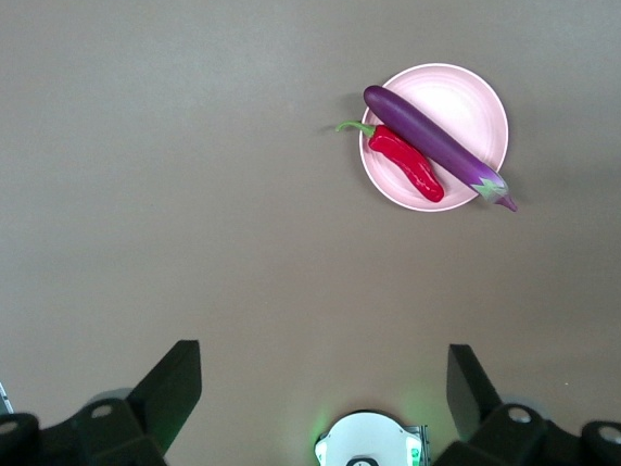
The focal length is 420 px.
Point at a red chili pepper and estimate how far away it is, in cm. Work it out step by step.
Pixel: (384, 140)
Opposite edges: (352, 120), (443, 190)
Apparent size = √((443 - 352)² + (190 - 120)²) = 115 px
Actual size ≈ 16.0 cm
Distance = focal length × actual size / apparent size = 420 × 16.0 / 115 = 58.4 cm
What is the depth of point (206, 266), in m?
0.668
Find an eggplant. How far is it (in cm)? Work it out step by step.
Pixel: (408, 123)
Opposite edges: (366, 88), (517, 209)
Apparent size = √((517 - 366)² + (209 - 88)²) = 193 px
Actual size ≈ 25.8 cm
Distance = focal length × actual size / apparent size = 420 × 25.8 / 193 = 56.1 cm
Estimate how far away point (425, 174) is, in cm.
57.5
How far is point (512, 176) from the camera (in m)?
0.601
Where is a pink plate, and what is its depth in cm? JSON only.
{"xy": [447, 91], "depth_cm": 56.6}
